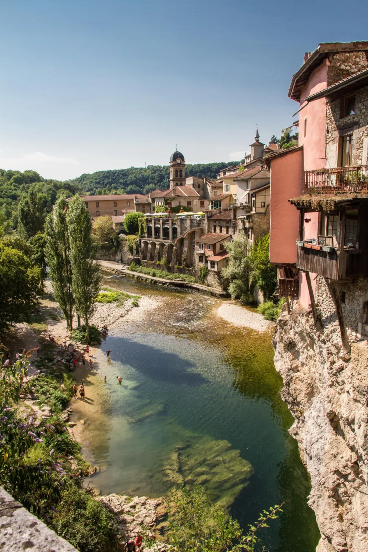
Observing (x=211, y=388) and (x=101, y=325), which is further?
(x=101, y=325)

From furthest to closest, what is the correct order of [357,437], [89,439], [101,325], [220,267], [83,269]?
[220,267]
[101,325]
[83,269]
[89,439]
[357,437]

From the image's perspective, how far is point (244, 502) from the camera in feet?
41.4

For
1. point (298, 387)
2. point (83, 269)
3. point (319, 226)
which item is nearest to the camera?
point (319, 226)

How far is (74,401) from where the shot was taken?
1906cm

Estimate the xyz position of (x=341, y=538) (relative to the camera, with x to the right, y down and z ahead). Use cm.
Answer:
(400, 666, 886)

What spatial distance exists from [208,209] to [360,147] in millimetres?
47569

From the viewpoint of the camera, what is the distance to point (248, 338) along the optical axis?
1054 inches

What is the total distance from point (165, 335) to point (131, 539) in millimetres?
18169

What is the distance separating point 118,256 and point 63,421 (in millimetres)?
49301

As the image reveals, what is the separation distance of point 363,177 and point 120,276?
156ft

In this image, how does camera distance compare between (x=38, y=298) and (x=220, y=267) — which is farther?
(x=220, y=267)

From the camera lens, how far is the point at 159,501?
1256 centimetres

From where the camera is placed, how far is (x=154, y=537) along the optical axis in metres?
11.2

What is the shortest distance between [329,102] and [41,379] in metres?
18.5

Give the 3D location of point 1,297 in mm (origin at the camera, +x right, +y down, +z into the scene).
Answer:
(-11268, 1305, 21562)

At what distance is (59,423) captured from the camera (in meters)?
15.4

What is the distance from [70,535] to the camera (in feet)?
32.9

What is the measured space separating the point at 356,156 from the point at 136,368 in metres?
18.5

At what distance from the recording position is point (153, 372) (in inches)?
888

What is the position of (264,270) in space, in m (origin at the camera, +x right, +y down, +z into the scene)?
(7.35, -0.49, 31.80)

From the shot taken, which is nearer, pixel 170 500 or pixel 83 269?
pixel 170 500

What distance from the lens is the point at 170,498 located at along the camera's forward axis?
12719mm
